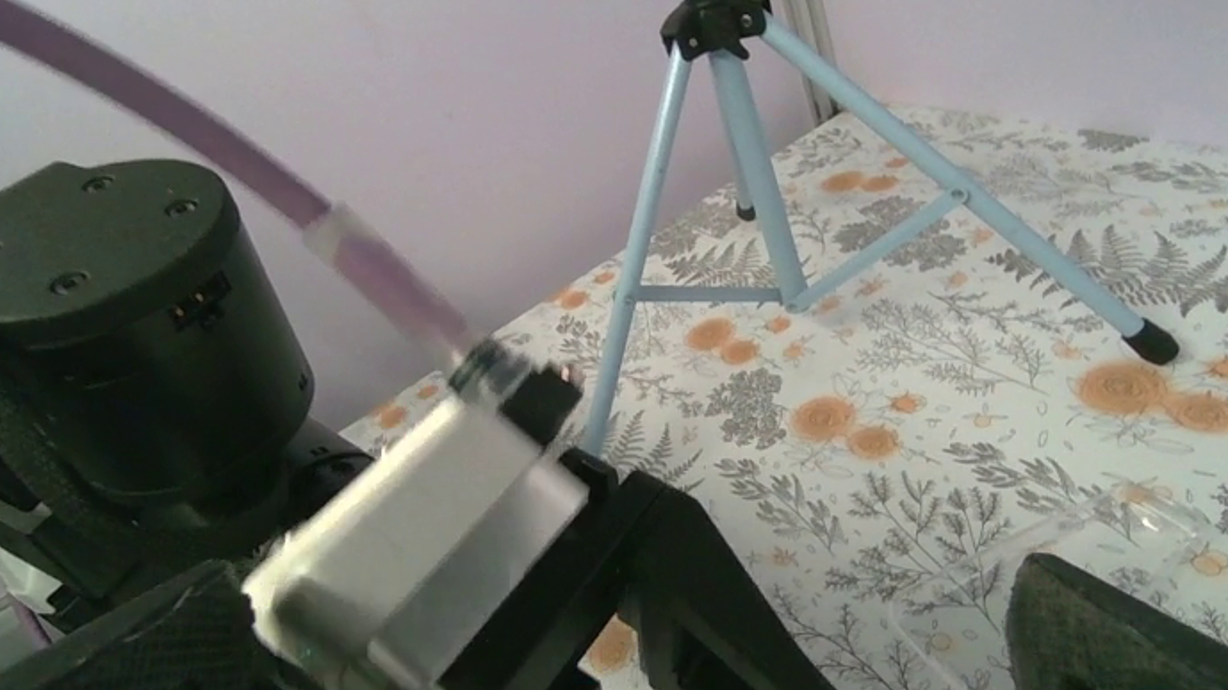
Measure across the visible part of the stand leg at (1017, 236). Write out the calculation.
Actual span ~ 29.9 cm
Edge pixels: (764, 32), (1171, 359)
Span in pixels = sqrt((1171 - 764)**2 + (359 - 32)**2) = 522 px
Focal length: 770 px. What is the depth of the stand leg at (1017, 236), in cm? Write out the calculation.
Depth = focal length * actual span / span in pixels = 770 * 29.9 / 522 = 44.1 cm
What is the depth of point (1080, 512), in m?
0.389
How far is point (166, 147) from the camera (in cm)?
62.3
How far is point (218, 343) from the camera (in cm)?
15.8
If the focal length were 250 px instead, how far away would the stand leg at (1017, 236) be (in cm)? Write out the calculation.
Depth = focal length * actual span / span in pixels = 250 * 29.9 / 522 = 14.3 cm
